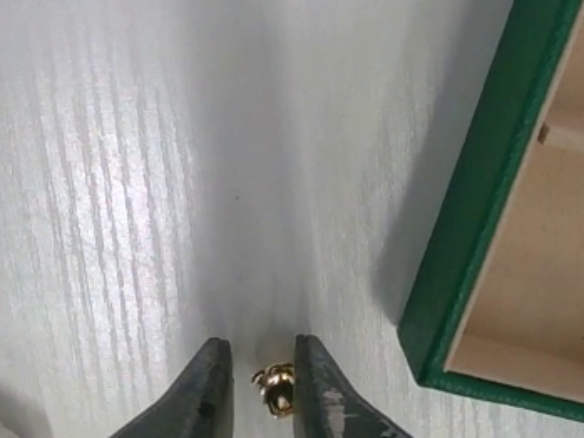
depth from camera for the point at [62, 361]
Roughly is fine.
The depth is 0.15 m.
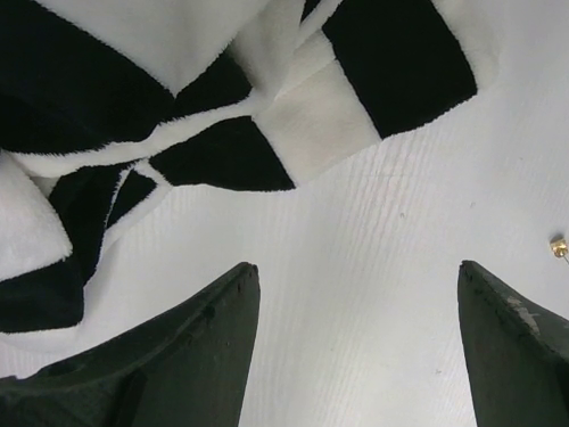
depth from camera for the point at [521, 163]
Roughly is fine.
The depth is 0.27 m.
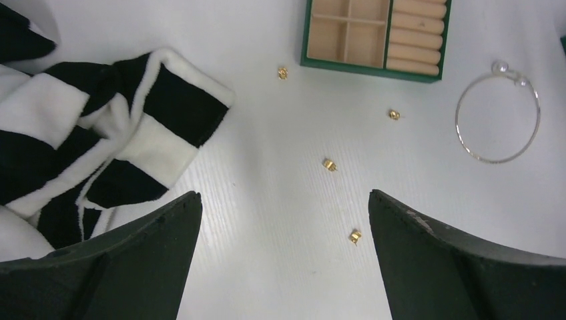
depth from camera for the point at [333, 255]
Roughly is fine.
The depth is 0.34 m.
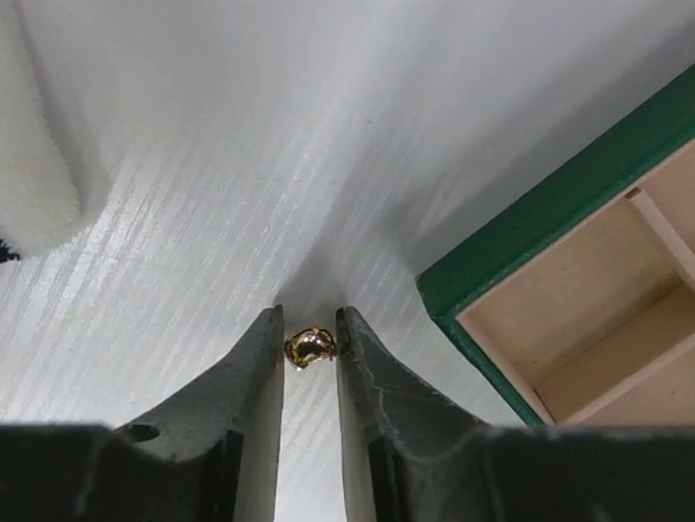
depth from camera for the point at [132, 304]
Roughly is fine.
The depth is 0.15 m.
